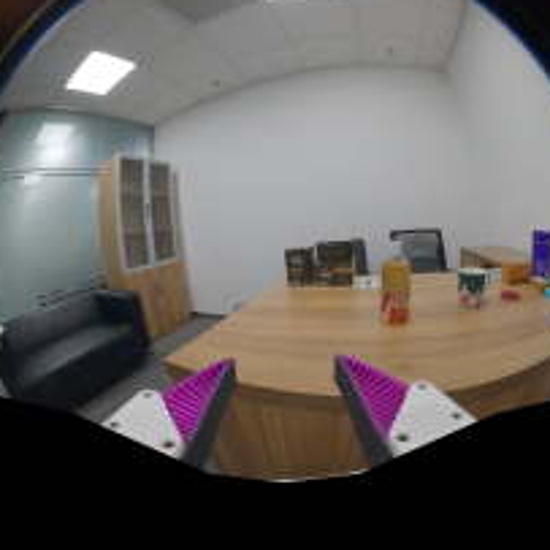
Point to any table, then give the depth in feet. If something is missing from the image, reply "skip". (307, 345), 1.5 feet
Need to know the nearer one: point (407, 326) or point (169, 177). point (407, 326)
